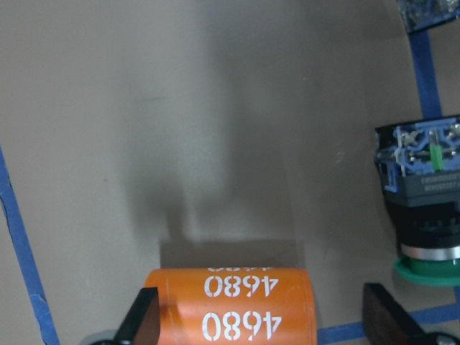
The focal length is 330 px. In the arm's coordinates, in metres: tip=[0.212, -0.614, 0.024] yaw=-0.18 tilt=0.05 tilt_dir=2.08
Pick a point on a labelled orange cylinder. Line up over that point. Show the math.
Labelled orange cylinder: pixel (231, 306)
Going straight down, the gripper lands at: (257, 293)
Error right in the image ≈ -0.013 m
Error up in the image ≈ -0.001 m
Image right, in the arm's axes = (cos(yaw), sin(yaw)) = (cos(-0.18), sin(-0.18)) = (0.984, -0.179)
Image up, in the arm's axes = (-sin(yaw), cos(yaw)) = (0.179, 0.984)
Move = error right × image right + error up × image up = -0.013 × (0.984, -0.179) + (-0.001) × (0.179, 0.984) = (-0.013, 0.001) m
Target = tip + move = (0.212, -0.614) + (-0.013, 0.001) = (0.199, -0.613) m
Distance to move = √((-0.013)² + 0.001²) = 0.013 m
Lined up before moving (within 0.02 m)? 0.013 < 0.02, so yes
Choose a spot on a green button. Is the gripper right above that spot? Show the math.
Green button: pixel (427, 208)
Going straight down, the gripper lands at: (257, 293)
Error right in the image ≈ 0.080 m
Error up in the image ≈ 0.039 m
Image right, in the arm's axes = (cos(yaw), sin(yaw)) = (cos(-0.18), sin(-0.18)) = (0.984, -0.179)
Image up, in the arm's axes = (-sin(yaw), cos(yaw)) = (0.179, 0.984)
Move = error right × image right + error up × image up = 0.080 × (0.984, -0.179) + 0.039 × (0.179, 0.984) = (0.086, 0.024) m
Target = tip + move = (0.212, -0.614) + (0.086, 0.024) = (0.298, -0.590) m
Distance to move = √(0.086² + 0.024²) = 0.089 m
Lined up (within 0.02 m)? 0.089 ≥ 0.02, so no
